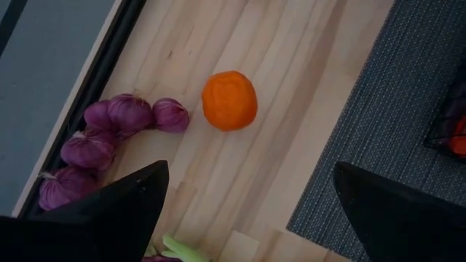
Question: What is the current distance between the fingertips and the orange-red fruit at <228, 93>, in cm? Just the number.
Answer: 17

